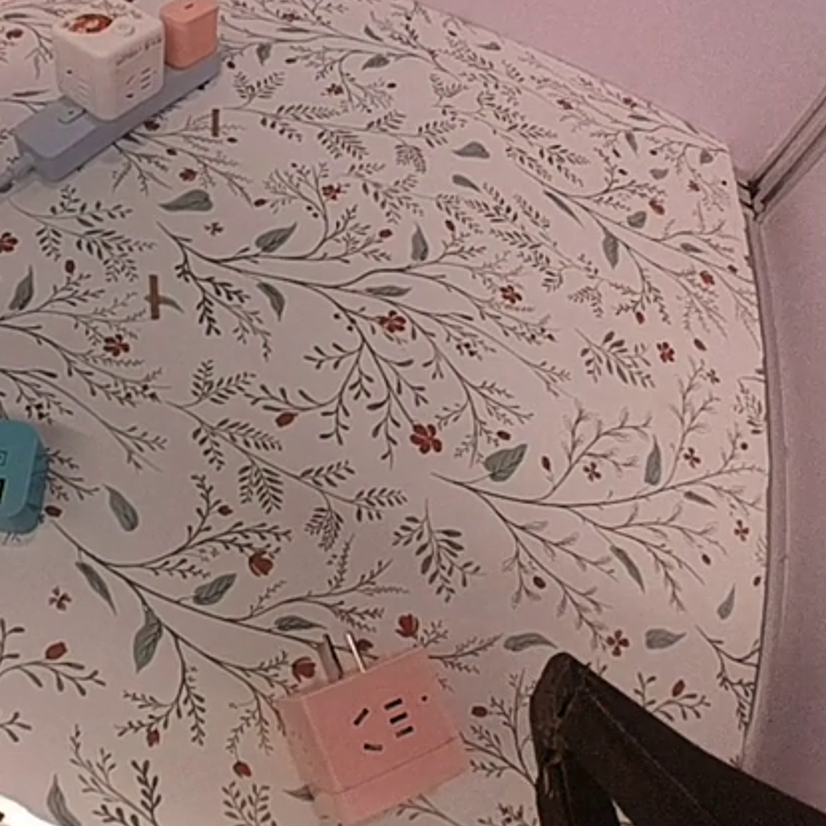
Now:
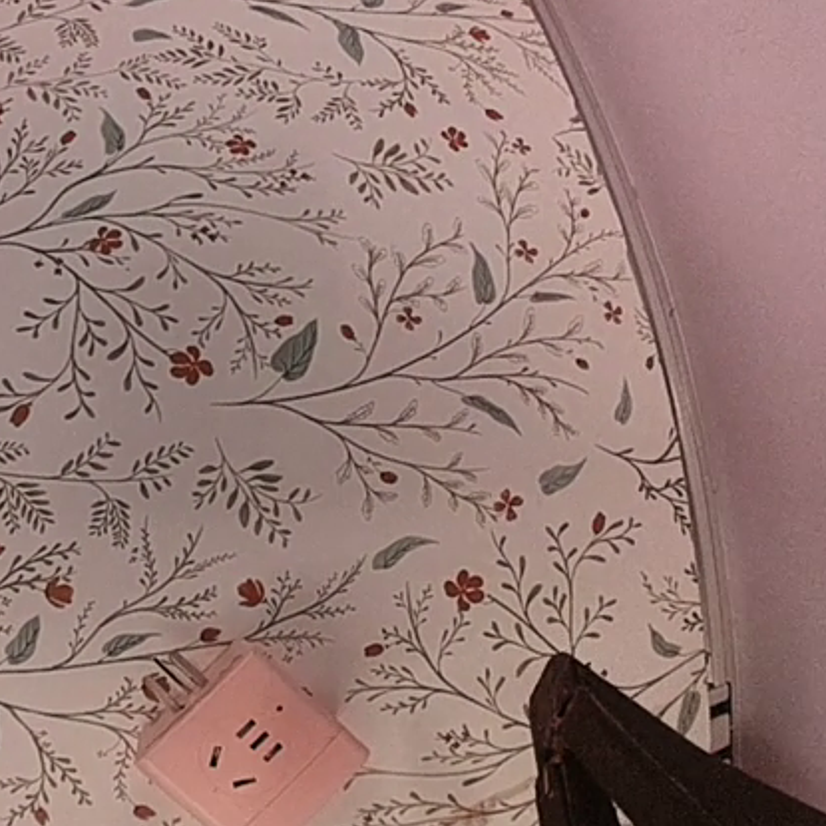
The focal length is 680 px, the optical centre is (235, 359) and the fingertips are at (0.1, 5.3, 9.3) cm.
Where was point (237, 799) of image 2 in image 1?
[361, 759]
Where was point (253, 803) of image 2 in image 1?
[371, 768]
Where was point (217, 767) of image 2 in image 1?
[358, 726]
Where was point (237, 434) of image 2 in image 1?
[443, 503]
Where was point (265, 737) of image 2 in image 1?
[404, 717]
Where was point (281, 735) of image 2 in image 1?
[416, 720]
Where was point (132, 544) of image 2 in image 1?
[334, 550]
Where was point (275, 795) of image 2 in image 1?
[390, 768]
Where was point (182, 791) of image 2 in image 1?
[319, 736]
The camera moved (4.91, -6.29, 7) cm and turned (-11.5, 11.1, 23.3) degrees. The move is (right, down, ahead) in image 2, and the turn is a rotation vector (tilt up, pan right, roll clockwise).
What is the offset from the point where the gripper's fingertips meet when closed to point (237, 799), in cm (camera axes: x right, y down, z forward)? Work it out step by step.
In image 1: (361, 759)
Lens distortion: too large to triangulate
Estimated depth: about 19.5 cm
Right of the camera: about 0.1 cm
Down from the camera: about 14.7 cm
From the fingertips = (right, down, depth) - fingertips = (0.1, 14.7, 19.5) - (0.1, 5.3, 9.3) = (0.0, 9.4, 10.2) cm
Between the fingers? no
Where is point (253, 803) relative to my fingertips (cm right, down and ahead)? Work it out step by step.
In image 1: (371, 768)
Lens distortion: too large to triangulate
Estimated depth: about 19.5 cm
Right of the camera: about 0.6 cm
Down from the camera: about 14.9 cm
From the fingertips = (right, down, depth) - fingertips = (0.6, 14.9, 19.5) - (0.1, 5.3, 9.3) = (0.5, 9.6, 10.2) cm
Between the fingers? no
